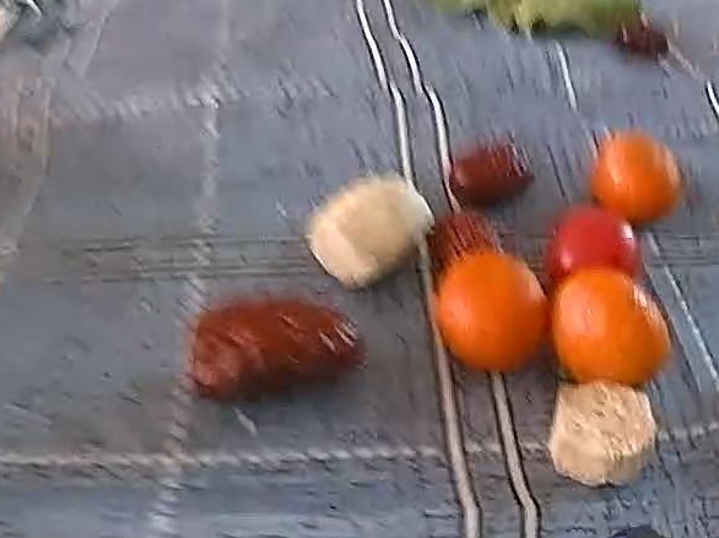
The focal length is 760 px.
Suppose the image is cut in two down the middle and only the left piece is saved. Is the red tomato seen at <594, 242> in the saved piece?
No.
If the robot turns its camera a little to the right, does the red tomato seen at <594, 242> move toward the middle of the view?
Yes.
